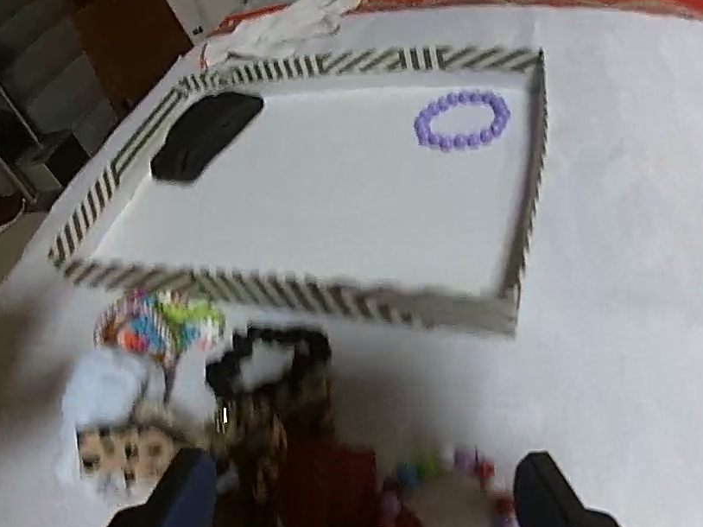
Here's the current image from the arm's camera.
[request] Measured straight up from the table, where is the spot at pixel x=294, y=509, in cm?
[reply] 1.6
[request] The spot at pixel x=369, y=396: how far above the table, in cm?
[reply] 0.0
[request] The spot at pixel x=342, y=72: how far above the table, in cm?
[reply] 2.2
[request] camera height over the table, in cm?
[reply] 22.9
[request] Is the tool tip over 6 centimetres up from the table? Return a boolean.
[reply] true
